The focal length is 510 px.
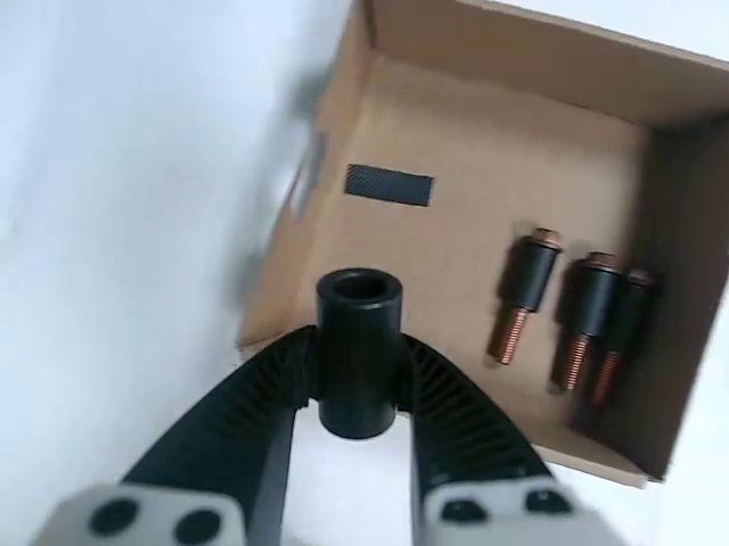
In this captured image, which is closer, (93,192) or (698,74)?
(698,74)

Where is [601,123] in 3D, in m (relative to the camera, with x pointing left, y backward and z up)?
(-0.122, -0.277, 0.081)

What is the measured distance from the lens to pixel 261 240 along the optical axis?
11.43 inches

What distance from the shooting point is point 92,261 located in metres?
0.297

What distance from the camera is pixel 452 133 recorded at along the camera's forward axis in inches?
11.11

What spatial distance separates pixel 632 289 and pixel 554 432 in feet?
0.264

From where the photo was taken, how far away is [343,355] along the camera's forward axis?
0.402 ft

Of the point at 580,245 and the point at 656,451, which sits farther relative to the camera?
the point at 580,245

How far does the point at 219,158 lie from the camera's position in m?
0.295

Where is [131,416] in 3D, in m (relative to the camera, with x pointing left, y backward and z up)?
(0.137, -0.290, -0.081)

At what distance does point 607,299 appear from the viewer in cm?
25.7

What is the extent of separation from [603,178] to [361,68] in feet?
0.463

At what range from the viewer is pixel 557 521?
74 millimetres

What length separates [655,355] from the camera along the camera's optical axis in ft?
0.790

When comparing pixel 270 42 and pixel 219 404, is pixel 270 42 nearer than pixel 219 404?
No

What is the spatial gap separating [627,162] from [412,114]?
117 mm

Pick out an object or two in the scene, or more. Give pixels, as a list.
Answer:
- upright black cylindrical sleeve [361,298]

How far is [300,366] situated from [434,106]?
205mm
